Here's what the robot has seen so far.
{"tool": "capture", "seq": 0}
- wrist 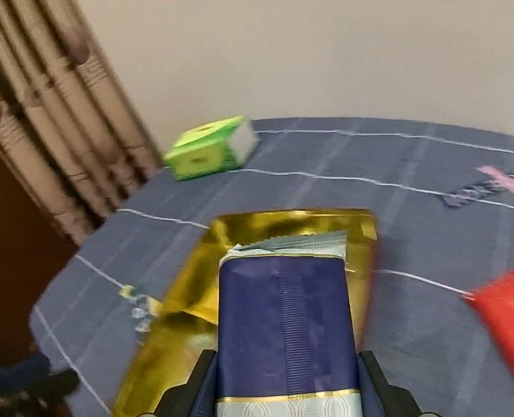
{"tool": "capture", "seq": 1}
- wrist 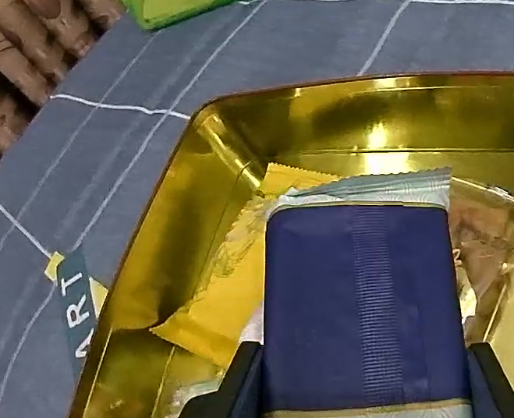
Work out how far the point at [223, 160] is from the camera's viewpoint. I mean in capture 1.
Looks like 238 millimeters.
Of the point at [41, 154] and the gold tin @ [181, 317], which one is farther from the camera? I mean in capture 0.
I think the point at [41, 154].
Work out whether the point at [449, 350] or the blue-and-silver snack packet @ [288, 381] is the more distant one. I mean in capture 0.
The point at [449, 350] is the more distant one.
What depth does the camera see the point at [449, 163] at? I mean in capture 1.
It's roughly 194 millimeters from the lens.
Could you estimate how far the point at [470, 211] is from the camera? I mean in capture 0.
Somewhere near 294 millimeters.
